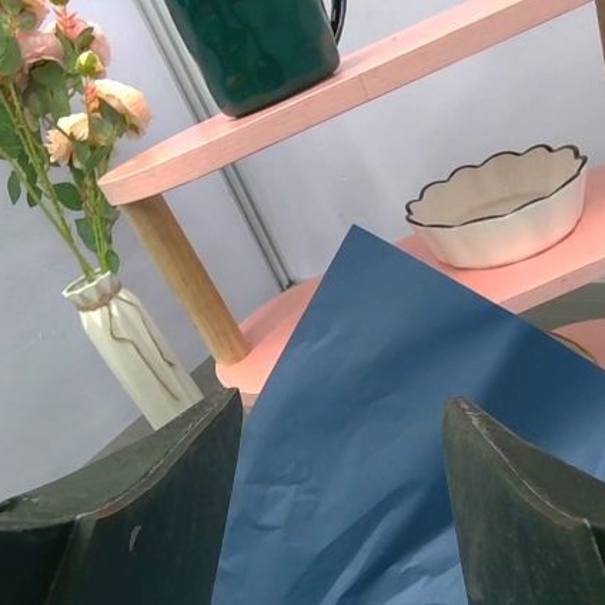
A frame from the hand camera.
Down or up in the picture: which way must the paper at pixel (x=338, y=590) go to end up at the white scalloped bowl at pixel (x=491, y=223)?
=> Up
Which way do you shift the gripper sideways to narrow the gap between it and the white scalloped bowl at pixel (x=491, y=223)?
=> Right
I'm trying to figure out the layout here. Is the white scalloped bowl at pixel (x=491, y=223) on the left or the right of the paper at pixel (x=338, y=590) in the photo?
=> Right
